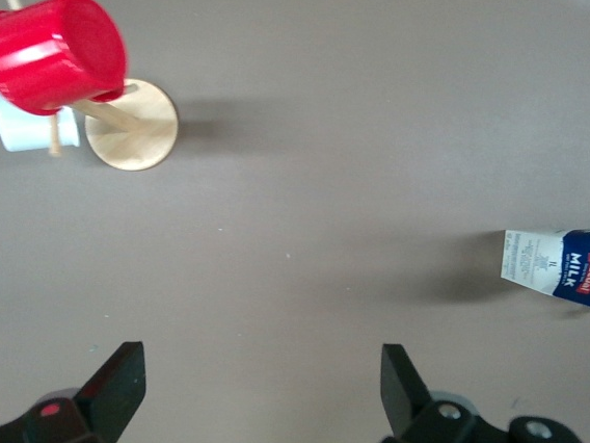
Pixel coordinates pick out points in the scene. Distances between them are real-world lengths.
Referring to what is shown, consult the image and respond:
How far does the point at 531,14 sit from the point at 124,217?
0.644 meters

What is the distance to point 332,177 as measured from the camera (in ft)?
1.876

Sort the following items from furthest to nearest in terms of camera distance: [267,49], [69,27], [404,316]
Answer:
[404,316] > [267,49] > [69,27]

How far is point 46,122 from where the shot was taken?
39.2 cm

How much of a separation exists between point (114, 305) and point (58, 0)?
0.428 m

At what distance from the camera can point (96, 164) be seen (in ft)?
1.825

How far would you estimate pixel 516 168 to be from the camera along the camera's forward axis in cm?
58.2

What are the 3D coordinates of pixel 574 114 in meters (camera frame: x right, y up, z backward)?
(0.403, 0.154, -0.580)

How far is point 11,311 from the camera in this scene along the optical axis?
56.7 centimetres

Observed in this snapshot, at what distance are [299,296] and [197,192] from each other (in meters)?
0.207

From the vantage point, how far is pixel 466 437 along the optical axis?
97 millimetres

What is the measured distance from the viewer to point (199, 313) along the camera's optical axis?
579 mm

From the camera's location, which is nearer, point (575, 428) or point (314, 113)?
point (314, 113)

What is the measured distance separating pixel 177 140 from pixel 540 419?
0.535 metres

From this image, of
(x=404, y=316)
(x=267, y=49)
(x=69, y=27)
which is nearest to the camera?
(x=69, y=27)

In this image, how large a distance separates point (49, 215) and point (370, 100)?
1.580ft

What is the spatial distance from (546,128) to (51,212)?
0.718 meters

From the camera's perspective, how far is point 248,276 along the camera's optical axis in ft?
1.893

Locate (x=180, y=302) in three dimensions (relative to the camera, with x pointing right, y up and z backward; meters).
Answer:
(-0.165, -0.115, -0.576)

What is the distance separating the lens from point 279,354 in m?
0.588

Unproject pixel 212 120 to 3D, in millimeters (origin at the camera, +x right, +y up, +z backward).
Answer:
(-116, 142, -558)

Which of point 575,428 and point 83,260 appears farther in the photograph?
point 575,428

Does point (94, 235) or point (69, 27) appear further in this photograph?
point (94, 235)
